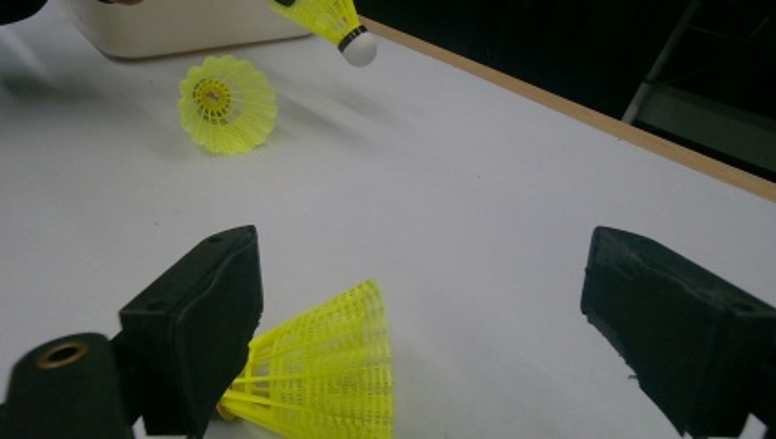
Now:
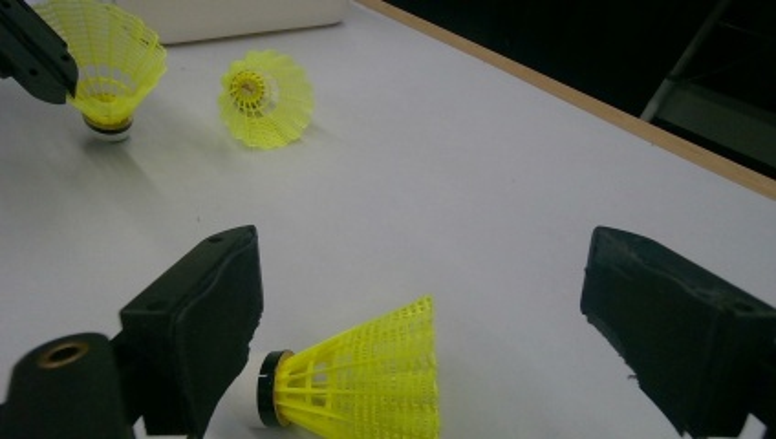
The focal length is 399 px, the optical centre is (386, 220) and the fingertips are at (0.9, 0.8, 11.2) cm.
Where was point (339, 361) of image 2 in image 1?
[281, 348]
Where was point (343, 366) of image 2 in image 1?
[285, 354]
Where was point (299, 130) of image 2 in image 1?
[263, 135]
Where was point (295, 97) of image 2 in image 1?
[258, 103]
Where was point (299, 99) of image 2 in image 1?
[262, 104]
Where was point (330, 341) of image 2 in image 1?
[274, 330]
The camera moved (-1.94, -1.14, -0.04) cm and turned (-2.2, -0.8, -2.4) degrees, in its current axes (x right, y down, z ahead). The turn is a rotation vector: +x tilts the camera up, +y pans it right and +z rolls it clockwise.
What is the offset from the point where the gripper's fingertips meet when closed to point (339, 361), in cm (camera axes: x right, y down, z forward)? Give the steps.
In image 1: (281, 348)
Lens distortion: small
With the camera's turn undone = (281, 348) rotated by (2.2, 0.8, 2.4) degrees = (283, 327)
Disparity in x = 283 - 339 = -56 px
Pixels from centre = 283 - 386 = -103 px
Depth = (focal length * move right - pixels from centre * move ahead) / disparity = (399 * (-1.94) - (-103) * (-0.04)) / (-56) = (-774.06 - 4.12) / (-56) = -778.18 / (-56) = 13.9 cm
Right of the camera = (x - centre x) * depth / focal length = (339 - 386) * 13.9 / 399 = -1.6 cm
Down from the camera = (y - centre y) * depth / focal length = (361 - 220) * 13.9 / 399 = 4.9 cm
From the fingertips = (right, down, depth) - fingertips = (-1.6, 4.9, 13.9) - (0.9, 0.8, 11.2) = (-2.5, 4.1, 2.7) cm
Between the fingers? no
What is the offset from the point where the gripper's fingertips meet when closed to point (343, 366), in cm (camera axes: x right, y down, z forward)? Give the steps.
In image 1: (285, 354)
Lens distortion: small
With the camera's turn undone = (285, 354) rotated by (2.2, 0.8, 2.4) degrees = (287, 333)
Disparity in x = 287 - 343 = -56 px
Pixels from centre = 287 - 386 = -99 px
Depth = (focal length * move right - pixels from centre * move ahead) / disparity = (399 * (-1.94) - (-99) * (-0.04)) / (-56) = (-774.06 - 3.96) / (-56) = -778.02 / (-56) = 13.9 cm
Right of the camera = (x - centre x) * depth / focal length = (343 - 386) * 13.9 / 399 = -1.5 cm
Down from the camera = (y - centre y) * depth / focal length = (366 - 220) * 13.9 / 399 = 5.1 cm
From the fingertips = (right, down, depth) - fingertips = (-1.5, 5.1, 13.9) - (0.9, 0.8, 11.2) = (-2.4, 4.3, 2.7) cm
Between the fingers? no
